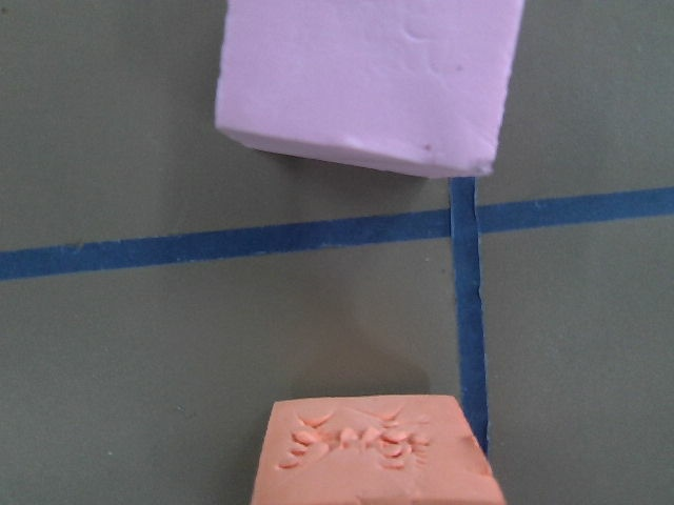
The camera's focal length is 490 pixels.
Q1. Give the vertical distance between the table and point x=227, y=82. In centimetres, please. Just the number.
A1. 5.9

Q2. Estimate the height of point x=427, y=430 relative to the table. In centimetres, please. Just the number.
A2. 4.2

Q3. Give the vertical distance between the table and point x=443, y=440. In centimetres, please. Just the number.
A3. 4.7

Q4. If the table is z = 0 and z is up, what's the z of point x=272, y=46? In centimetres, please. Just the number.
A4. 5.9

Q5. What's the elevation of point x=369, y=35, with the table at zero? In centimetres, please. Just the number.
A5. 5.9

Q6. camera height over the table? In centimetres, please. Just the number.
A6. 16.8

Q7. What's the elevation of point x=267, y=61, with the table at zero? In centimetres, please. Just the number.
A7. 5.9

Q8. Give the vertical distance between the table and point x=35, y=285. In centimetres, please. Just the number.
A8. 0.0

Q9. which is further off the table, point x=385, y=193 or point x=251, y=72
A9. point x=251, y=72

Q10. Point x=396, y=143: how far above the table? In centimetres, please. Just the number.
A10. 5.9

